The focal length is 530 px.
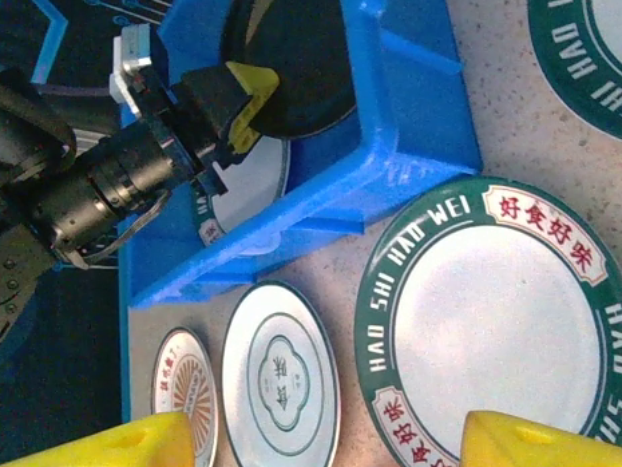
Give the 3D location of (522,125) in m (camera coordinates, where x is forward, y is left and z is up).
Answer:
(0.282, -0.114, 0.059)

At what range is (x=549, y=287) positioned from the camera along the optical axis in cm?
25.5

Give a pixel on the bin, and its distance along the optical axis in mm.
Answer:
(397,91), 254 mm

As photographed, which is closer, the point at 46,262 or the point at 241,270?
the point at 46,262

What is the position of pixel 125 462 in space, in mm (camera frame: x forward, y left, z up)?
(71, 25, -31)

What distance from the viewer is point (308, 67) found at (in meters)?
0.385

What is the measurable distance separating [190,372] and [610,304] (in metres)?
0.471

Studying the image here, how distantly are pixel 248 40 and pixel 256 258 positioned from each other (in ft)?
0.575

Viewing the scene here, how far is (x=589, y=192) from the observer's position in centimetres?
24.9

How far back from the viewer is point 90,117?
85.3cm

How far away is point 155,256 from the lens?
515mm

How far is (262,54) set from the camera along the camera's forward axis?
415mm

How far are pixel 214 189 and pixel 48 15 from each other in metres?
0.386

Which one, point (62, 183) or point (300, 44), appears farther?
point (300, 44)

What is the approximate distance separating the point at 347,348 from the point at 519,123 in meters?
0.197

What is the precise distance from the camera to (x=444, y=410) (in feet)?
0.987

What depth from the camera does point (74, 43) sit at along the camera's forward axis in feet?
2.219

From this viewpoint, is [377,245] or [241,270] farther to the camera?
[241,270]
